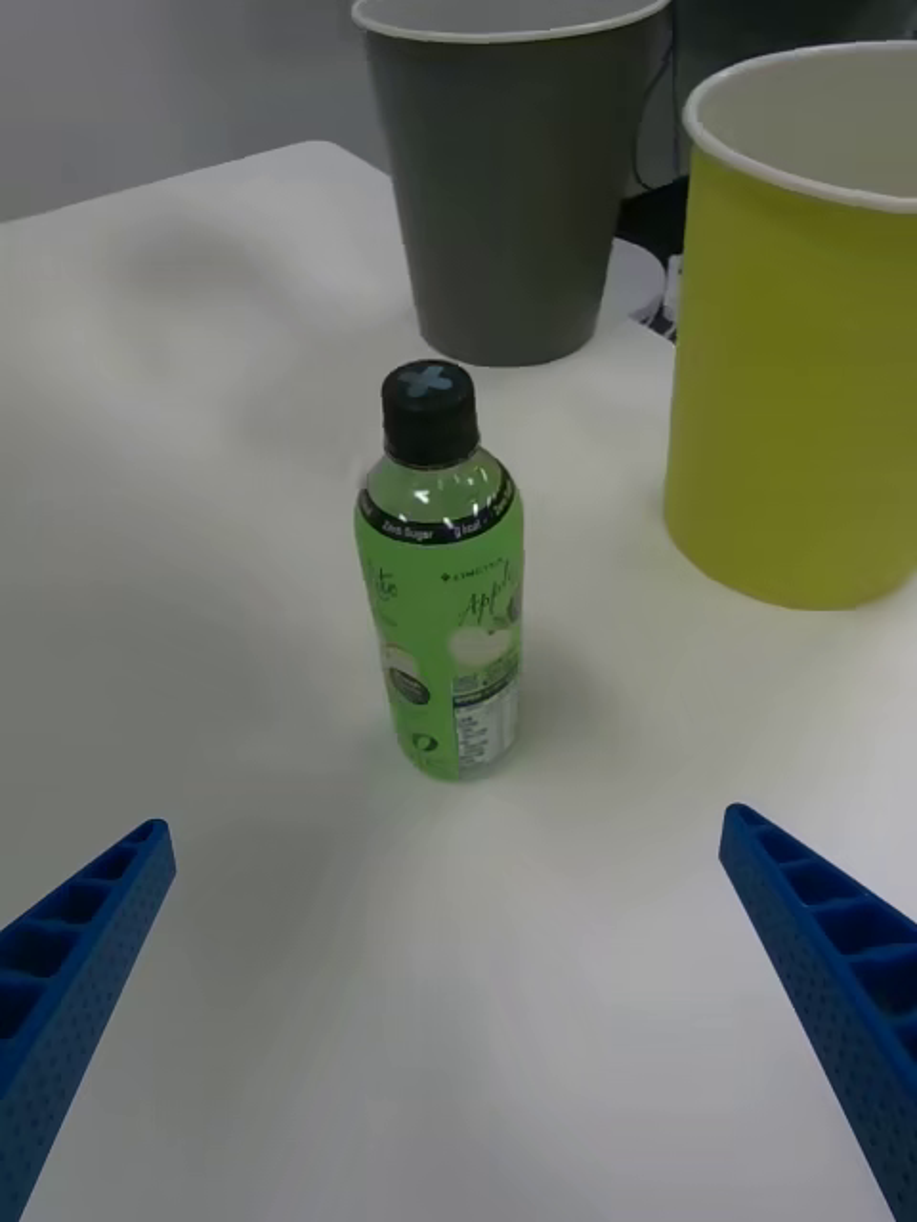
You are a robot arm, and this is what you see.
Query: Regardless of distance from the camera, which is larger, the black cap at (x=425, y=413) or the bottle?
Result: bottle
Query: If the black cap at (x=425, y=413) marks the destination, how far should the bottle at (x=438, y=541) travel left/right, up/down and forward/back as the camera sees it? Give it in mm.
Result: left 4, then up 37, then back 23
